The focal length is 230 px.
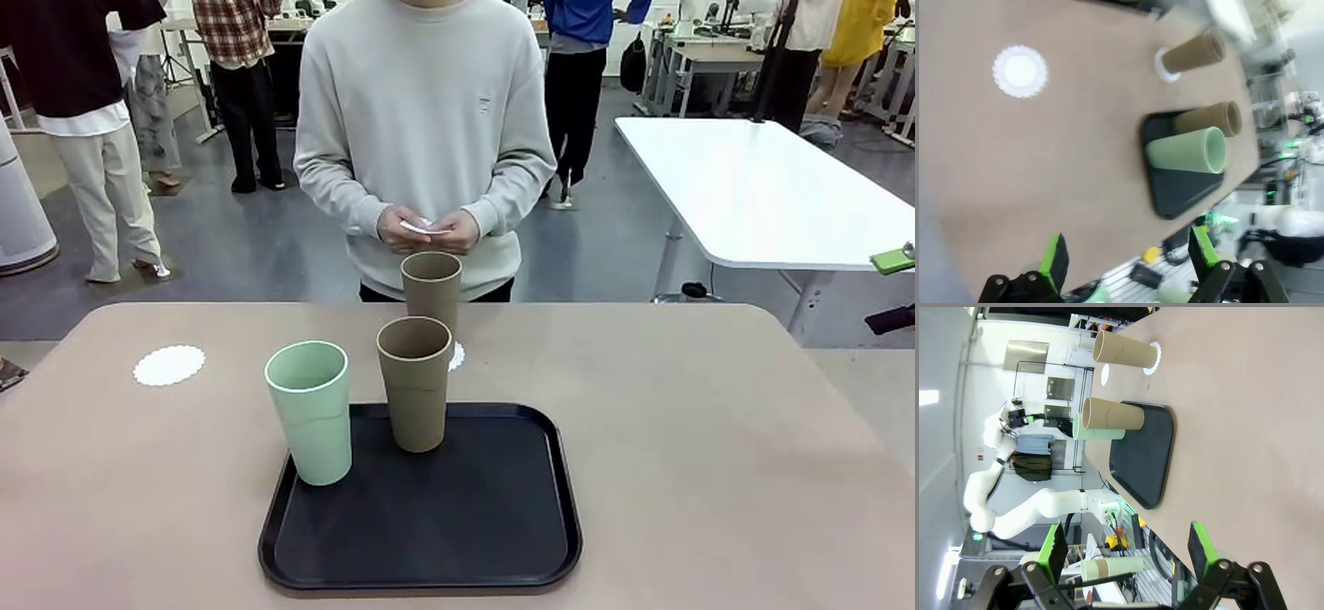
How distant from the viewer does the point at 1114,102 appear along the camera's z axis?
471 millimetres

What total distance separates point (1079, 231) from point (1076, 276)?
97mm

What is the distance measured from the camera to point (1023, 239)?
342mm

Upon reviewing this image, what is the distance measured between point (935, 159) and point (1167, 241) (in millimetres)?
711

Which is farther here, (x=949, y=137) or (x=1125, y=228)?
(x=1125, y=228)

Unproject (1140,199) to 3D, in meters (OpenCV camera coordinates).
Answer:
(0.044, 0.103, 0.495)

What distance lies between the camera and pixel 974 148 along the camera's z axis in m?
0.30

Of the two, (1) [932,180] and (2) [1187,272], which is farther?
(2) [1187,272]

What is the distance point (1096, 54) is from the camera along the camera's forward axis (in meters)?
0.45

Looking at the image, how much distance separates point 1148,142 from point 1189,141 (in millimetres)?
126

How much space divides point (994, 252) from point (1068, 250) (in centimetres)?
13.9

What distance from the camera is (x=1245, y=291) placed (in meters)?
0.08

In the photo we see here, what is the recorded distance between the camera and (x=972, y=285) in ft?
0.91

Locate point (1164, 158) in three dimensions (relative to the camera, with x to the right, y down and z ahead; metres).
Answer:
(0.093, 0.013, 0.470)

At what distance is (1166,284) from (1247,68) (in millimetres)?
4107

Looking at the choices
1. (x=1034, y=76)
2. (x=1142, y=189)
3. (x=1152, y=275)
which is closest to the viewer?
(x=1034, y=76)

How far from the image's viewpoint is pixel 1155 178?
0.52 meters

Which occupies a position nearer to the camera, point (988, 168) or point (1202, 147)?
point (988, 168)

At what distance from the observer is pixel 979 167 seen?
0.31 metres

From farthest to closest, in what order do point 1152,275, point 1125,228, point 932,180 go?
point 1152,275, point 1125,228, point 932,180

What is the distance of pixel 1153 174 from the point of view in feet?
1.69

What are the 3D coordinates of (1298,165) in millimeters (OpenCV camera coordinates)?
(2047, 144, 2053)

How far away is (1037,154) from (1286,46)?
166.43 inches
